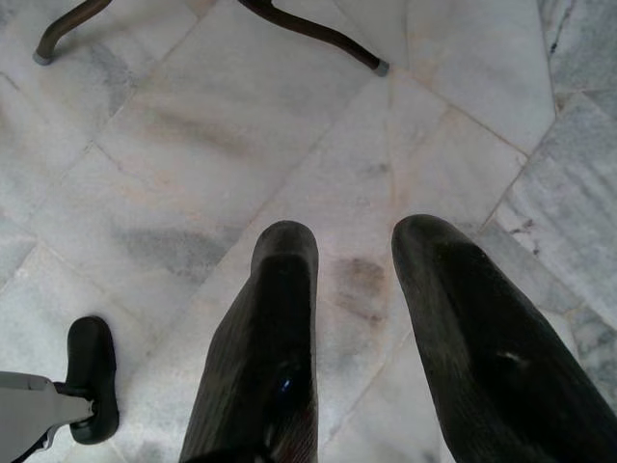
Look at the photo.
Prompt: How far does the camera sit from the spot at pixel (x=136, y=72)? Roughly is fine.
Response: It's 69 centimetres away.

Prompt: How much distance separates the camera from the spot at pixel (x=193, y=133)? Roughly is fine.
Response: About 68 centimetres from the camera.

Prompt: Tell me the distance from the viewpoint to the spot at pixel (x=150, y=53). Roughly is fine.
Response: Maybe 70 centimetres.

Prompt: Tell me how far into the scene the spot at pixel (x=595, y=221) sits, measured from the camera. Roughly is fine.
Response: Close to 68 centimetres.

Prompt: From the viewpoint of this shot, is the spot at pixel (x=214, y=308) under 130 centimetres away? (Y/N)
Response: Y

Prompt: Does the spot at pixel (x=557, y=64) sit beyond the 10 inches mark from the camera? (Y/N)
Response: Y

